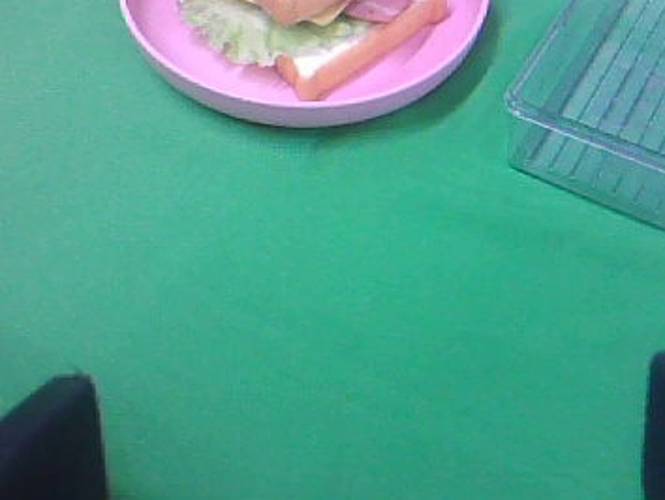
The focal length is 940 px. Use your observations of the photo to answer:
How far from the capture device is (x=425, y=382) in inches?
15.59

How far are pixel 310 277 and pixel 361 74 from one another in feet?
0.436

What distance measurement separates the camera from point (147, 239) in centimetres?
44.3

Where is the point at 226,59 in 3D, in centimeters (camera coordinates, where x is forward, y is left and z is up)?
(50.4, 5.8, 10.3)

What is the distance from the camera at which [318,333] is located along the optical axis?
16.18 inches

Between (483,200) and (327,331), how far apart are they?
106mm

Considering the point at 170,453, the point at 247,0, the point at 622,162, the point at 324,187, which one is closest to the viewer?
the point at 170,453

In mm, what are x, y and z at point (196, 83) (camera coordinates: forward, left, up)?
(465, 68, 83)

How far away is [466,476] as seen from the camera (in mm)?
371

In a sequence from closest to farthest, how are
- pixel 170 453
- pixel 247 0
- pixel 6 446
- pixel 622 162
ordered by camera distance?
pixel 6 446
pixel 170 453
pixel 622 162
pixel 247 0

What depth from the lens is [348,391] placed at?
15.50 inches

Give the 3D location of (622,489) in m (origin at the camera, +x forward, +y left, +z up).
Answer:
(0.367, -0.112, -0.092)

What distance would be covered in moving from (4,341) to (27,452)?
33.4 cm

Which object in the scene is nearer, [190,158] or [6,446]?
[6,446]

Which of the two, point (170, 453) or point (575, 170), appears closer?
point (170, 453)

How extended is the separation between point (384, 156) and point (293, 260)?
78 millimetres

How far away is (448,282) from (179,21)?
217 millimetres

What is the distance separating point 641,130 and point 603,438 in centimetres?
17.7

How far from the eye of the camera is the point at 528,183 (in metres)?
0.462

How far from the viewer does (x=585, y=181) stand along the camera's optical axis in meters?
0.447

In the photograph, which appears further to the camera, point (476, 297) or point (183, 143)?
point (183, 143)

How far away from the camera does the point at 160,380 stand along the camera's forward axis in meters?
0.399

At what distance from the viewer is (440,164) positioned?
0.469 meters
